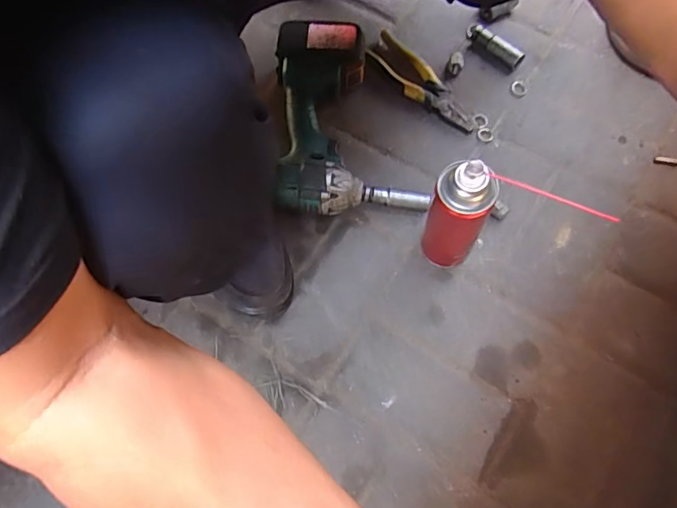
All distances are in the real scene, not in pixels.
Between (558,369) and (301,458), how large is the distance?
1.259ft

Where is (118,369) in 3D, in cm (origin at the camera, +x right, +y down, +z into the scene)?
(-10.3, 5.4, 22.3)

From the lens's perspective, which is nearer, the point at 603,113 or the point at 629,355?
the point at 629,355

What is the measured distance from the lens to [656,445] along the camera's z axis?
506mm

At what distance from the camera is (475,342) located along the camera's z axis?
551 millimetres

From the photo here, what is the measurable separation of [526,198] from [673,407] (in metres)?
0.28

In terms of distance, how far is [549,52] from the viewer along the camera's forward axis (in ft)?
2.31

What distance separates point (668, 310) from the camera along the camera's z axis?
54.2 cm

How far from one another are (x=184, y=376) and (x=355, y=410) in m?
0.32

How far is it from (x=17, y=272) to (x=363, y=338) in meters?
0.43

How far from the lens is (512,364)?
1.775ft

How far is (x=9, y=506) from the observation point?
492mm

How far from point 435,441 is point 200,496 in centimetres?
35.3

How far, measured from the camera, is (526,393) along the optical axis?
529 mm

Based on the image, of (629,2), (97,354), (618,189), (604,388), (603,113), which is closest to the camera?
(97,354)

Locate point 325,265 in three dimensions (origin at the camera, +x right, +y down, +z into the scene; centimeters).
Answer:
(-1.5, 1.5, 59.1)

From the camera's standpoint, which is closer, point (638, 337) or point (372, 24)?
point (638, 337)

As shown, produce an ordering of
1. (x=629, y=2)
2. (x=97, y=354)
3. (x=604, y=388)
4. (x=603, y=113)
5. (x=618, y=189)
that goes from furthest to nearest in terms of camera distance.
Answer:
(x=603, y=113), (x=618, y=189), (x=604, y=388), (x=629, y=2), (x=97, y=354)

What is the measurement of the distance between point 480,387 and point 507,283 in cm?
12.7

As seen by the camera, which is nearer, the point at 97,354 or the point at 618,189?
the point at 97,354

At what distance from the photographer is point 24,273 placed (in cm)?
16.7

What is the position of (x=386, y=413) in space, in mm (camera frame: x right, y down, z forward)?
(52, 175, 525)

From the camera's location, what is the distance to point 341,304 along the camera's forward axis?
57.4cm
